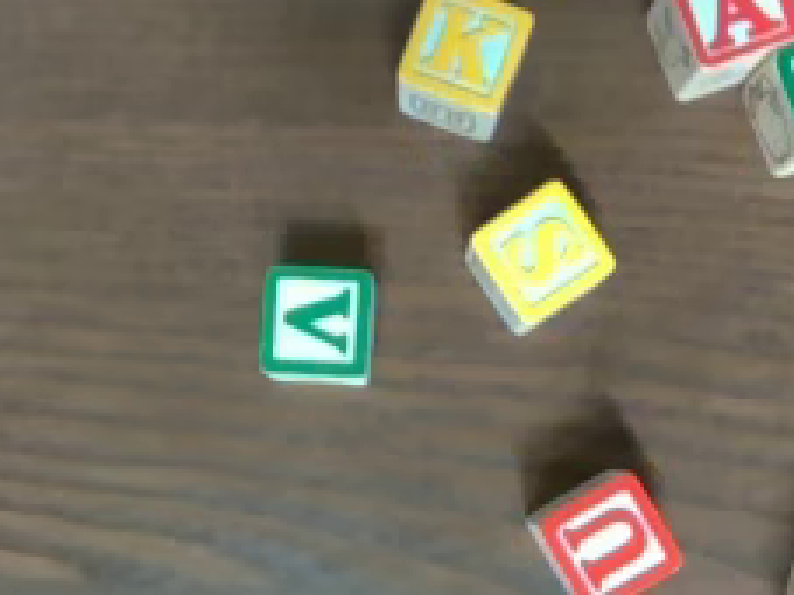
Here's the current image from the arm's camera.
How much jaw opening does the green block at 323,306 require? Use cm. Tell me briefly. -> For the green block at 323,306, the width is 3.0 centimeters.
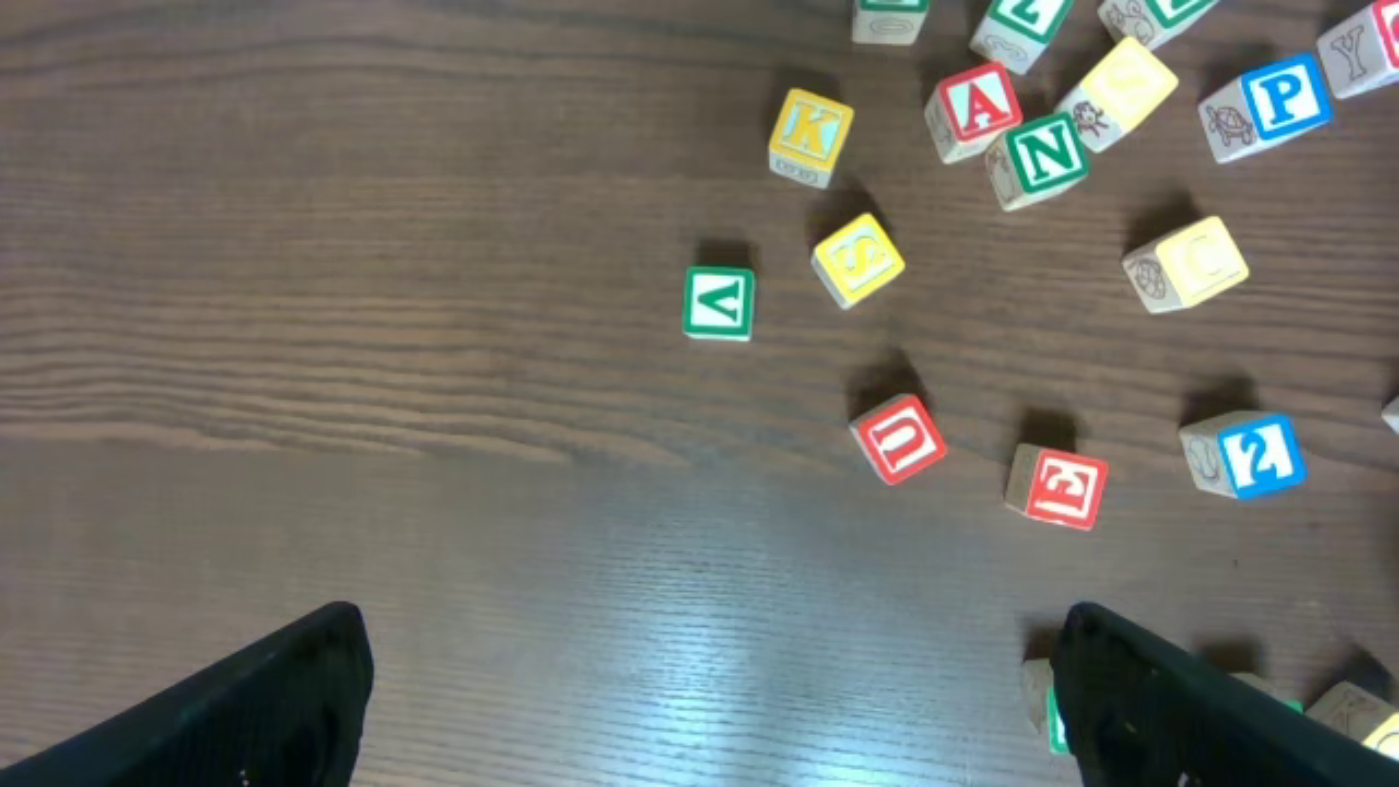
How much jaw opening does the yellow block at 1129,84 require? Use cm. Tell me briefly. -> For the yellow block at 1129,84, the width is 3.0 centimeters.
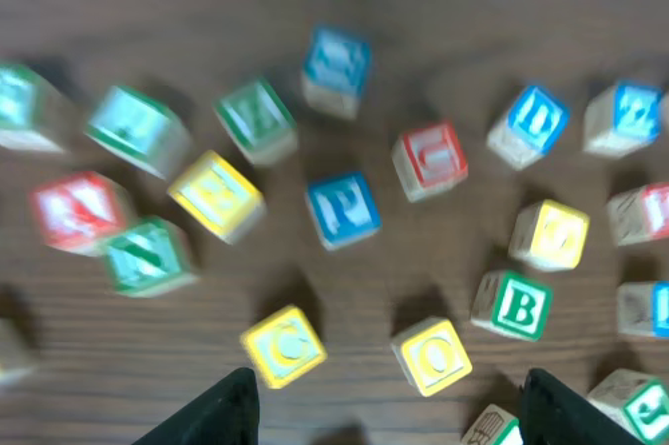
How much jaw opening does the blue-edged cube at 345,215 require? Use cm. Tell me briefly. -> For the blue-edged cube at 345,215, the width is 3.2 centimeters.
